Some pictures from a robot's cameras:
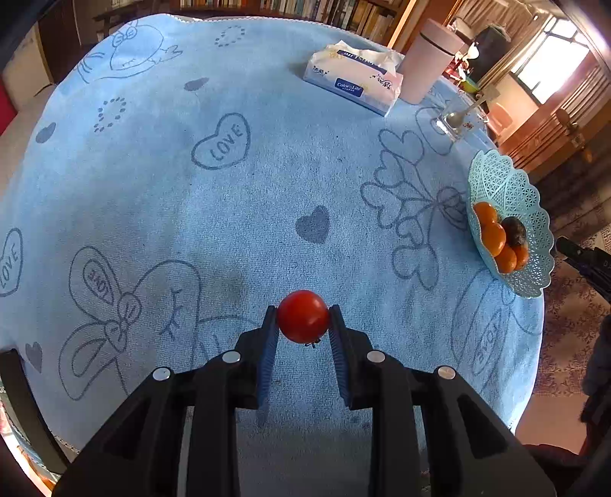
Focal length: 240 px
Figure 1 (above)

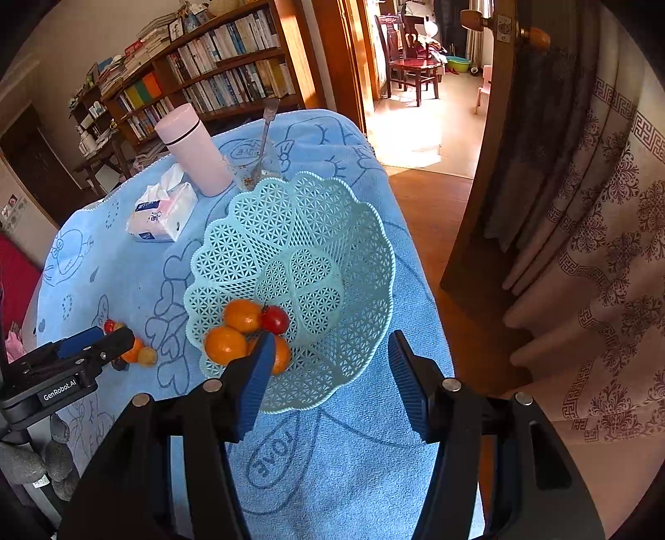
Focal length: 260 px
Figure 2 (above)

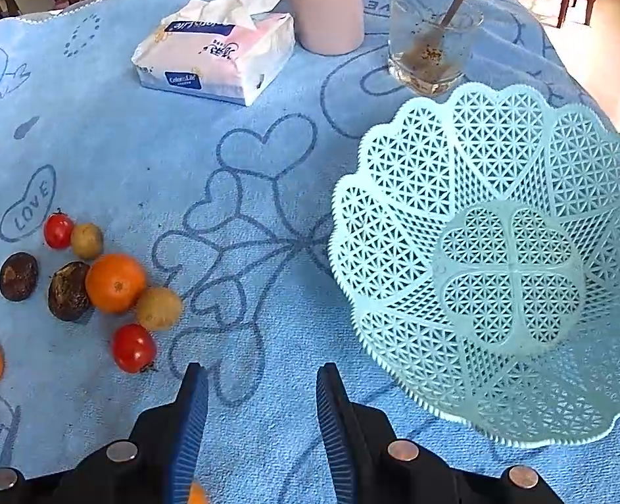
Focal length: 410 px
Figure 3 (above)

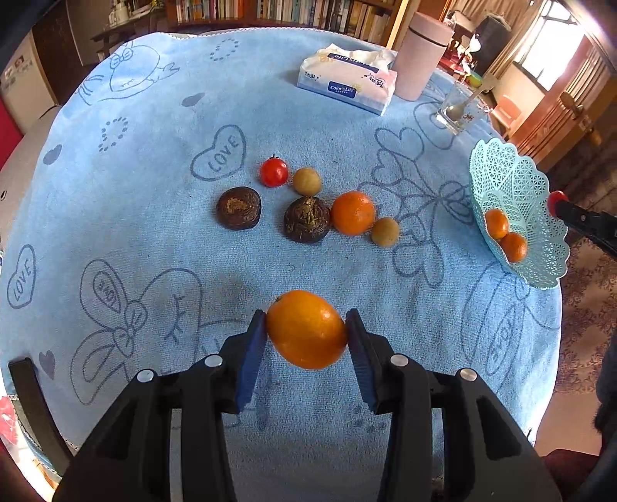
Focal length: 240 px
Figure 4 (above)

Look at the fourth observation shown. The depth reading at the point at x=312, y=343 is 10.2 centimetres.
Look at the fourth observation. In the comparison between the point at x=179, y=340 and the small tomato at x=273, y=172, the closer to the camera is the point at x=179, y=340.
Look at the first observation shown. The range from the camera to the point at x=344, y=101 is 26.1 centimetres.
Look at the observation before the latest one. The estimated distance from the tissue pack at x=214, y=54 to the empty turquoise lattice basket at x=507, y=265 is 25.8 centimetres.
